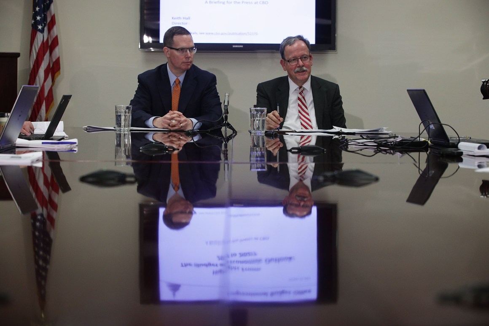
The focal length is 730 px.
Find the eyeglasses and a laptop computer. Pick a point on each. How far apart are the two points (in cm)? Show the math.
Eyeglasses: pixel (185, 49), depth: about 372.8 cm
Laptop computer: pixel (52, 123), depth: about 259.7 cm
Difference across the image: about 57.8 cm
Depth difference = 372.8 - 259.7 = 113.1 cm
Distance = sqrt(difference across the image^2 + depth difference^2) = sqrt(57.8^2 + 113.1^2) = 127.0 cm
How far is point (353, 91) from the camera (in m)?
4.515
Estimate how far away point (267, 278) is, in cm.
143.3
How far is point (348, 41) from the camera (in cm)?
445.8
